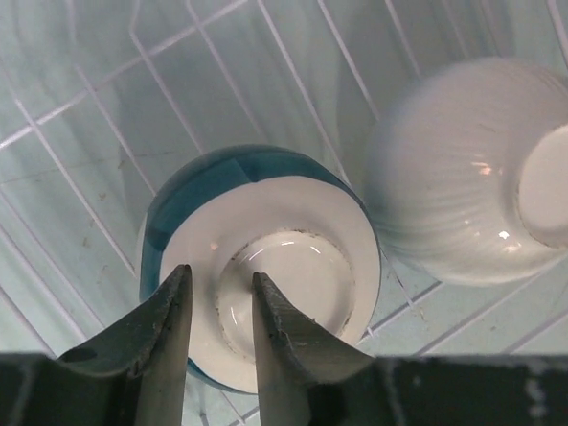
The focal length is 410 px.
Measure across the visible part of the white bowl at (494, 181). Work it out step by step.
Real span ~ 10.1 cm
Edge pixels: (431, 77), (545, 267)
Apparent span = sqrt((545 - 431)**2 + (267 - 77)**2) = 222 px
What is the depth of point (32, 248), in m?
0.220
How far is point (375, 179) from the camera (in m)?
0.199
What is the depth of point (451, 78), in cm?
18.6
